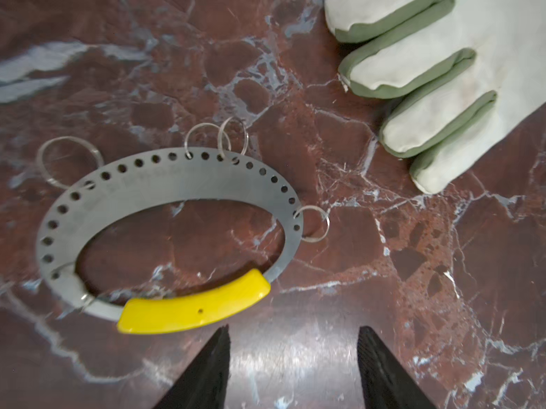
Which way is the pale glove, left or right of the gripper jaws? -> Right.
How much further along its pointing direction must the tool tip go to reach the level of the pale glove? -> Roughly 12 cm.
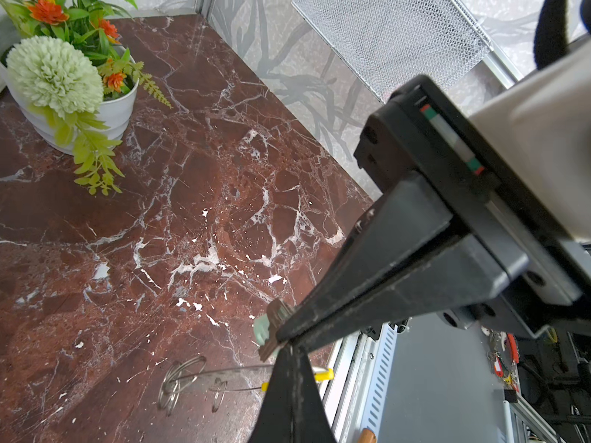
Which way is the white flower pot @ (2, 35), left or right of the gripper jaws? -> Left.
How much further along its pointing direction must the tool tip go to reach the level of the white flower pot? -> Roughly 26 cm.
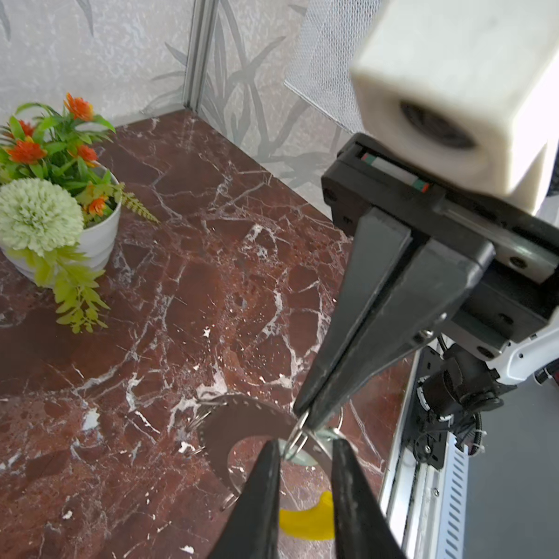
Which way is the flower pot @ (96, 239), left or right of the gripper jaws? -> Left.
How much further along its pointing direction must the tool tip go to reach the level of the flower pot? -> Roughly 27 cm.
